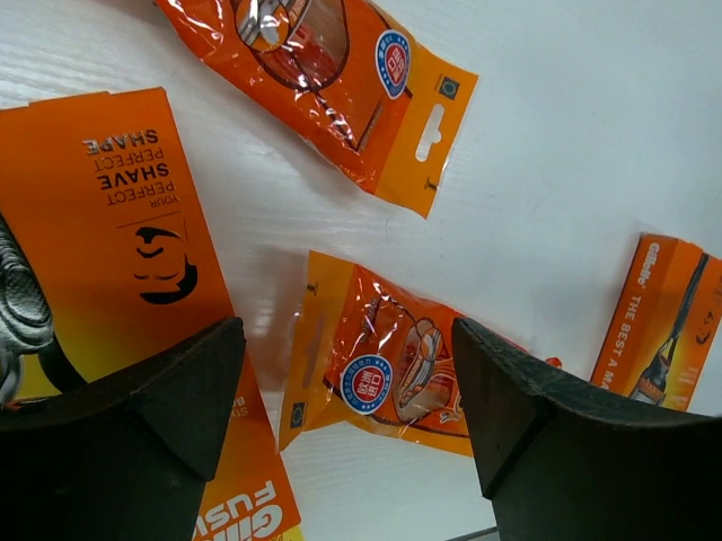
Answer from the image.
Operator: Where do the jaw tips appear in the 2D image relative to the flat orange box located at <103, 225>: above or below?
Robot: below
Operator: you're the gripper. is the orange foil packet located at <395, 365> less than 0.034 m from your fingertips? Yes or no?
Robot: no
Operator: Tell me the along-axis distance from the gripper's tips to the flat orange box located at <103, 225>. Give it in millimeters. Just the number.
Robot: 12
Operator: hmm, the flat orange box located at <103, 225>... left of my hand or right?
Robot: left
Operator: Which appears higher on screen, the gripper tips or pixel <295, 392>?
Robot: the gripper tips
